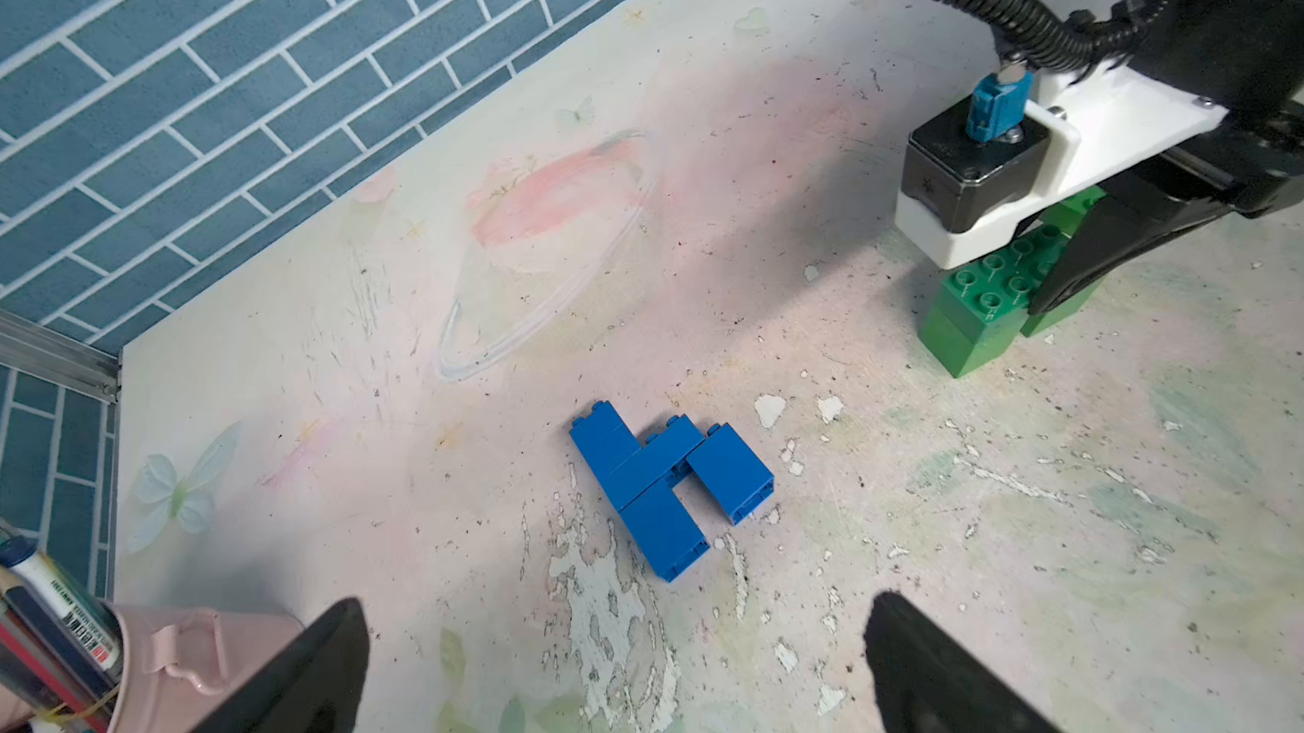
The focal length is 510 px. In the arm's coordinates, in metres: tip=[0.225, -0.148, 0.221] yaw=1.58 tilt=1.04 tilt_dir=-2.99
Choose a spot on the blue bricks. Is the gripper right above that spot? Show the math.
Blue bricks: pixel (658, 528)
Going straight down, the gripper lands at: (716, 633)
Gap right in the image ≈ -0.025 m
Gap up in the image ≈ 0.045 m
Image right, in the arm's axes = (cos(yaw), sin(yaw)) = (cos(1.58), sin(1.58)) = (-0.009, 1.000)
Image up, in the arm's axes = (-sin(yaw), cos(yaw)) = (-1.000, -0.009)
Move = gap right · image right + gap up · image up = -0.025 · (-0.009, 1.000) + 0.045 · (-1.000, -0.009) = (-0.045, -0.025) m
New position = tip + move = (0.225, -0.148) + (-0.045, -0.025) = (0.180, -0.173) m
Distance to move = √((-0.045)² + (-0.025)²) = 0.051 m
Lined up (within 0.02 m)? 0.051 ≥ 0.02, so no
